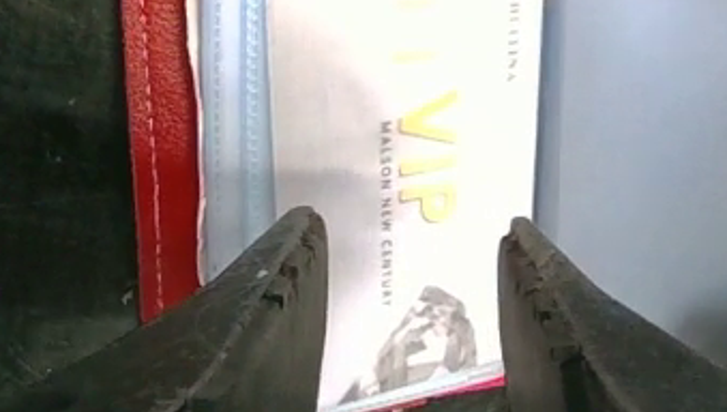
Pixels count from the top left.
Q: Determine the distance from the point at (266, 391) to the point at (567, 24). Measure in inches.
A: 4.1
Q: What's the depth to the point at (567, 24), in inches?
A: 6.9
Q: depth from camera for the point at (575, 46)
Measure in inches.
A: 6.9
Q: Please tell me the depth of the point at (492, 153) as seen from the camera. Measure in inches.
A: 7.2
Q: Quick one: depth of the point at (586, 50), in inches?
A: 6.8
Q: How far is the point at (262, 290) from where the picture was taken, in inches?
A: 4.3
